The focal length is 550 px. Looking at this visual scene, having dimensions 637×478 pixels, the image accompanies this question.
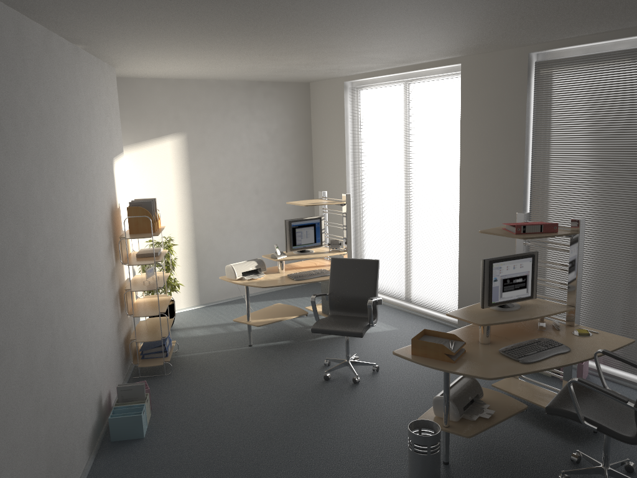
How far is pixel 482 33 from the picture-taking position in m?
4.38

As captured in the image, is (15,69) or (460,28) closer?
(15,69)

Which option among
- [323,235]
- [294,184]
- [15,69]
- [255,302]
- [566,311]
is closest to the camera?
[15,69]

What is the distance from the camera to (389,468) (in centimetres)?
375

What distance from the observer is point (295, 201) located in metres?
6.51

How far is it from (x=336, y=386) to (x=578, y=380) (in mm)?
2285

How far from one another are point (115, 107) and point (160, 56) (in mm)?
926

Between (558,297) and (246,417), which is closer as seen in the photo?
(246,417)

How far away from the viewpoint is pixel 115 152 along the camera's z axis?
5.46 meters

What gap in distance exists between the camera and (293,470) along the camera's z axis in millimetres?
3768

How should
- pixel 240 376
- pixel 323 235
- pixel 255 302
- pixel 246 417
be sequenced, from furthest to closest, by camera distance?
pixel 255 302, pixel 323 235, pixel 240 376, pixel 246 417

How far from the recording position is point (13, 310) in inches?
111

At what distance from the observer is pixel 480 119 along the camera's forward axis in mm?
5703

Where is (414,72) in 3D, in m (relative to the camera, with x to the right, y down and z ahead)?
(1.14, -1.98, 6.55)

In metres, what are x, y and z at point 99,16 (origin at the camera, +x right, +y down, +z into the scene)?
(-1.32, -1.34, 3.32)

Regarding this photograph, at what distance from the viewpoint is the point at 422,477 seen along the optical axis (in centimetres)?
352

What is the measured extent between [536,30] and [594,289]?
2348 mm

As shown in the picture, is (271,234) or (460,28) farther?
(271,234)

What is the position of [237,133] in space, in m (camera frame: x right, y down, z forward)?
(-1.09, -1.43, 7.49)

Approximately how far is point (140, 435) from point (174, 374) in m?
1.15

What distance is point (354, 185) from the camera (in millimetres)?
7748

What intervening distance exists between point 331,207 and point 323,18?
4.52 meters

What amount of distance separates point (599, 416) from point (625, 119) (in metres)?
2.58
